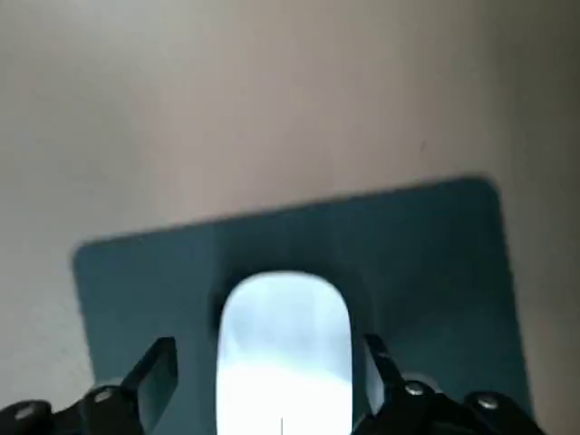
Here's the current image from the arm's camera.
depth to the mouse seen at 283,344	0.141 m.
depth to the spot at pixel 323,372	0.141 m.
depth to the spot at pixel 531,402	0.157 m.
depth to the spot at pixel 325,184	0.160 m.
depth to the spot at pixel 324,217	0.161 m.
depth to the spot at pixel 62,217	0.172 m.
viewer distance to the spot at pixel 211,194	0.165 m.
